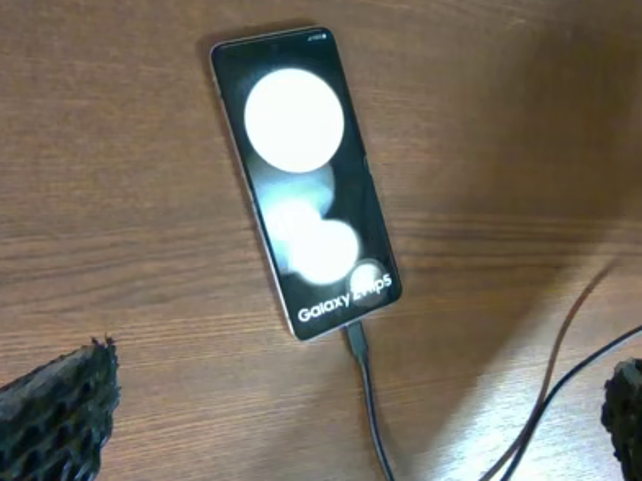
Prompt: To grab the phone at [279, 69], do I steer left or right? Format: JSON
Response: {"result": "left"}

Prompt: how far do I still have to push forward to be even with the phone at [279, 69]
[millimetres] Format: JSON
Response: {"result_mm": 216}

